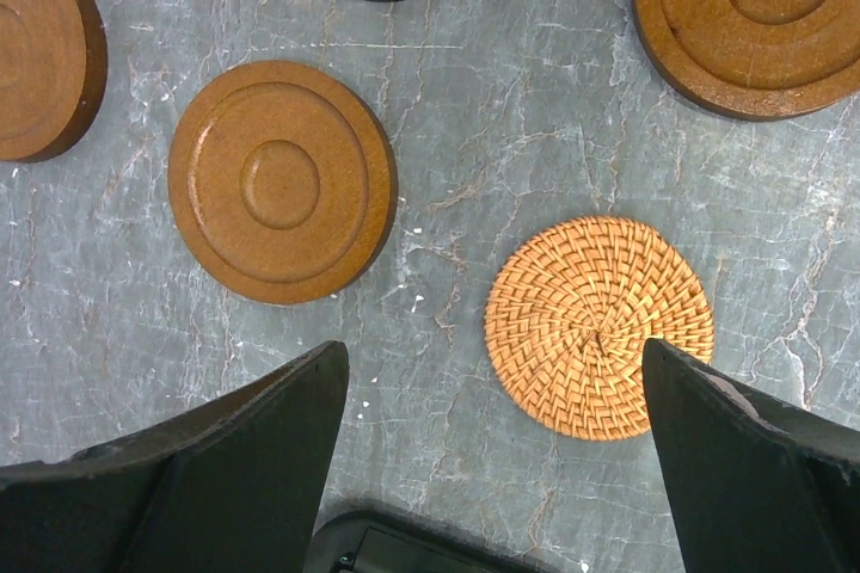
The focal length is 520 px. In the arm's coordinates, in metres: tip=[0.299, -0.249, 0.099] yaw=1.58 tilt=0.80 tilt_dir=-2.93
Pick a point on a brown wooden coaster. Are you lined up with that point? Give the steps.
Brown wooden coaster: pixel (281, 167)
Spot straight below the gripper: (531, 310)
Error right in the image ≈ -0.114 m
Error up in the image ≈ 0.064 m
Image right, in the arm's axes = (cos(yaw), sin(yaw)) = (cos(1.58), sin(1.58)) = (-0.009, 1.000)
Image up, in the arm's axes = (-sin(yaw), cos(yaw)) = (-1.000, -0.009)
Move = error right · image right + error up · image up = -0.114 · (-0.009, 1.000) + 0.064 · (-1.000, -0.009) = (-0.063, -0.115) m
Target = tip + move = (0.299, -0.249) + (-0.063, -0.115) = (0.236, -0.364) m
Distance to move = √((-0.063)² + (-0.115)²) = 0.131 m
Lined up (within 0.02 m)? 0.131 ≥ 0.02, so no
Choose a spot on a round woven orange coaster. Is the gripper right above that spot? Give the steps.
Round woven orange coaster: pixel (597, 287)
Spot straight below the gripper: (531, 310)
Error right in the image ≈ 0.029 m
Error up in the image ≈ 0.011 m
Image right, in the arm's axes = (cos(yaw), sin(yaw)) = (cos(1.58), sin(1.58)) = (-0.009, 1.000)
Image up, in the arm's axes = (-sin(yaw), cos(yaw)) = (-1.000, -0.009)
Move = error right · image right + error up · image up = 0.029 · (-0.009, 1.000) + 0.011 · (-1.000, -0.009) = (-0.011, 0.029) m
Target = tip + move = (0.299, -0.249) + (-0.011, 0.029) = (0.288, -0.220) m
Distance to move = √((-0.011)² + 0.029²) = 0.031 m
Lined up (within 0.02 m)? 0.031 ≥ 0.02, so no
